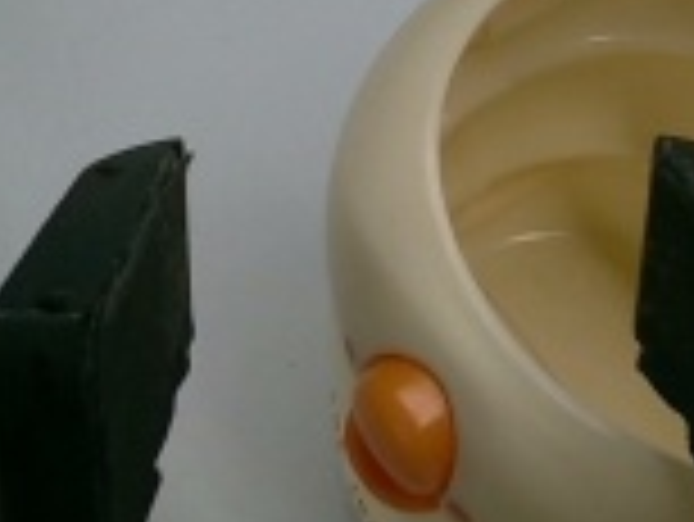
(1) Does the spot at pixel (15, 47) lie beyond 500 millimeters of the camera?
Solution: no
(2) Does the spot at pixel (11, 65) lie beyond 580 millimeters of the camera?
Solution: no
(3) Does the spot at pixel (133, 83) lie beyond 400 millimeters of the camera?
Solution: no
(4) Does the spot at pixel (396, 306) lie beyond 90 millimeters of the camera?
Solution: yes
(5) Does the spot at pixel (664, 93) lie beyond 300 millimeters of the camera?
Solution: no
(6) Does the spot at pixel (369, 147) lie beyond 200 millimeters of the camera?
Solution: no
